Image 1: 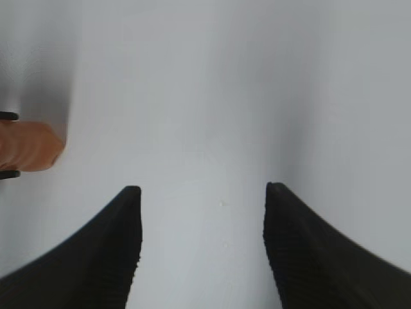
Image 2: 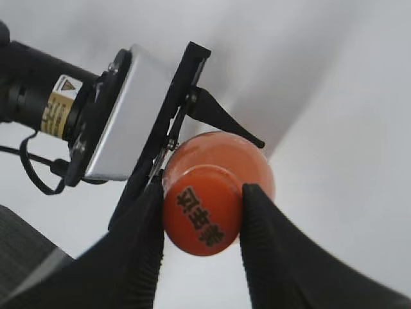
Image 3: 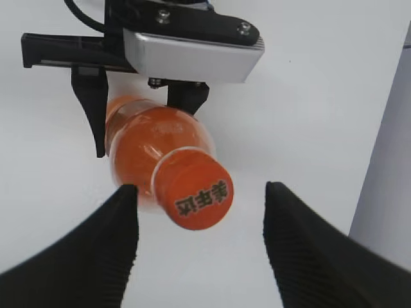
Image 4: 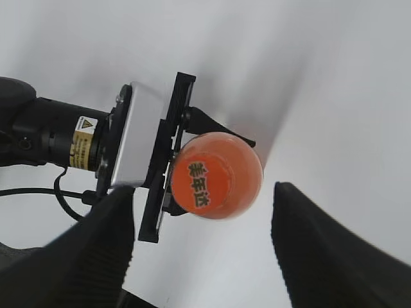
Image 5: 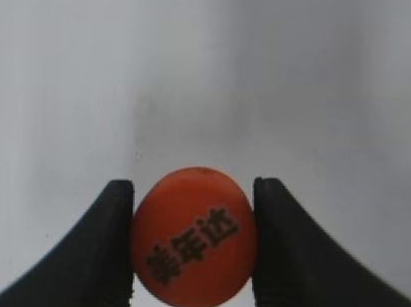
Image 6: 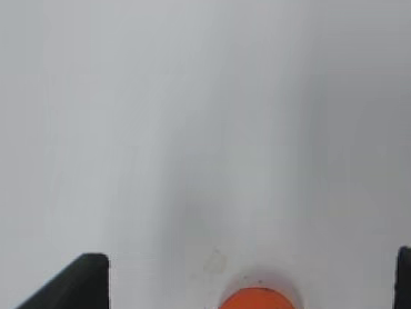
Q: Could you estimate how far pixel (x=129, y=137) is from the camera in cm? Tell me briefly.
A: About 18.7 centimetres.
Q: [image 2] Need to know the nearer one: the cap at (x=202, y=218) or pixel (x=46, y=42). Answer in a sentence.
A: The nearer one is the cap at (x=202, y=218).
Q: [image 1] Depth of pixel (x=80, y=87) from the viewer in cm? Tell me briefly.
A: 40.1 centimetres from the camera.
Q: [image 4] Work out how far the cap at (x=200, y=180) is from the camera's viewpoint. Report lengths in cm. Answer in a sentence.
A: I'd estimate 15.1 centimetres.
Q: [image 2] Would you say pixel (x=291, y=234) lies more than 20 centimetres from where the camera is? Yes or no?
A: no
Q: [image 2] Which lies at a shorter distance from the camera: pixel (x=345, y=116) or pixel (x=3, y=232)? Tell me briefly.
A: Should be pixel (x=345, y=116).
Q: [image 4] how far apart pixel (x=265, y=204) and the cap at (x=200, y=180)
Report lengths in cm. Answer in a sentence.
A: They're about 24.5 centimetres apart.
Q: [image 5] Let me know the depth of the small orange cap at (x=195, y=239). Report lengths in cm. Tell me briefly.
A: Depth: 10.4 centimetres.
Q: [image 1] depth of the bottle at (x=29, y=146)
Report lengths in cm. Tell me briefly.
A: Roughly 35.2 centimetres.
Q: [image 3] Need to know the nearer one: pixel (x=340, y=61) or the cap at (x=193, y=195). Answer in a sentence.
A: The cap at (x=193, y=195) is closer.
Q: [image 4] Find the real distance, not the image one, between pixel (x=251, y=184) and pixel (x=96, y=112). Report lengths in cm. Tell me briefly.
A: Somewhere around 16.5 centimetres.
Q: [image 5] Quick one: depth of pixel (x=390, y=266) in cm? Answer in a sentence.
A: Its depth is about 14.4 centimetres.
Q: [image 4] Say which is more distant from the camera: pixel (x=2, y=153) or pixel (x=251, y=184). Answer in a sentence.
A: Pixel (x=2, y=153) is further away.
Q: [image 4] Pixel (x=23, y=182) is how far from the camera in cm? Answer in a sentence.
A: The camera is 43.9 centimetres from pixel (x=23, y=182).
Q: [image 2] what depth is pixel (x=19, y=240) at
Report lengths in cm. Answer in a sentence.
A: It's about 126.7 centimetres away.
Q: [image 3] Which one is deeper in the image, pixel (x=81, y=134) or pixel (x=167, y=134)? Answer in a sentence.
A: It's pixel (x=81, y=134).
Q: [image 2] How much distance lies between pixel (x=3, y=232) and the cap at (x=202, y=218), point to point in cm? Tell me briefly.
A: Looks like 146.1 centimetres.
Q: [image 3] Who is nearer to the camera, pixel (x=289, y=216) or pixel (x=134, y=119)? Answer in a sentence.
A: That would be pixel (x=289, y=216).
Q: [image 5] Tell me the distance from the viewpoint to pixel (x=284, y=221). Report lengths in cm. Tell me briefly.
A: Estimated at 9.6 centimetres.
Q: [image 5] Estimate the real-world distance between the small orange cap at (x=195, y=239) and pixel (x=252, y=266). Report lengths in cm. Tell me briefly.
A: Around 1.5 centimetres.
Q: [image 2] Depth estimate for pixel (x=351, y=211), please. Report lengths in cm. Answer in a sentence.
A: Its depth is about 33.0 centimetres.
